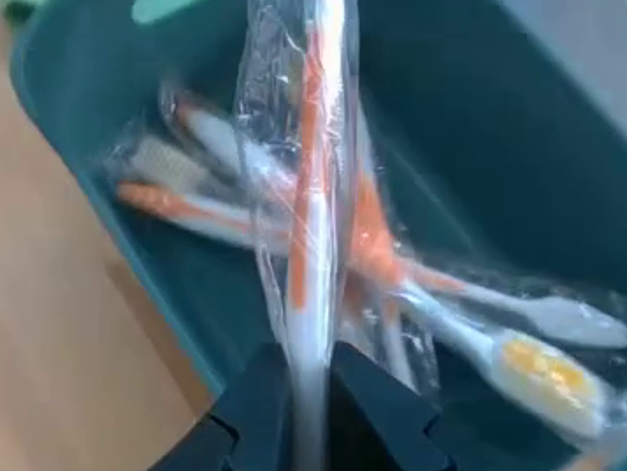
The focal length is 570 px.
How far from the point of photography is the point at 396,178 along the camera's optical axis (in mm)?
243

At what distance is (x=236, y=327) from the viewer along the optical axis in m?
0.21

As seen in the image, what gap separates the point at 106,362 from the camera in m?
0.20

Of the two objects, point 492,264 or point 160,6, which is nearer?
point 160,6

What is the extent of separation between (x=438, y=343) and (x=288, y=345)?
9.0 cm

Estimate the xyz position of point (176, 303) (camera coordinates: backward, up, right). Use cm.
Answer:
(-20.8, -2.5, -5.2)

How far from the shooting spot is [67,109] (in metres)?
0.18

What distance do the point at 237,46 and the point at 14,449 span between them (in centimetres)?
17.4

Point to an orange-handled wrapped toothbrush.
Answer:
(306, 143)

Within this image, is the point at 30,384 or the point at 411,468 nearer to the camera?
the point at 411,468

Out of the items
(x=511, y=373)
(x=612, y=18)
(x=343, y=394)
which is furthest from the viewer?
(x=612, y=18)

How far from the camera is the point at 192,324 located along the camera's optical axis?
20.7cm

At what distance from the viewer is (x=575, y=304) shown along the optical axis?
0.19m

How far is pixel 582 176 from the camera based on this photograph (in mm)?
192

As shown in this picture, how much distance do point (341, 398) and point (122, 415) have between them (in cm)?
14.5

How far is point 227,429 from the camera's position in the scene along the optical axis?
6.8 cm

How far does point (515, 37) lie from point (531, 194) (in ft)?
0.17

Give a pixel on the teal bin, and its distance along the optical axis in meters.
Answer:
[598,231], 0.194 meters

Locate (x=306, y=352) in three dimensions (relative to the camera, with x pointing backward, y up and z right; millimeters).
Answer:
(-93, -19, -1)
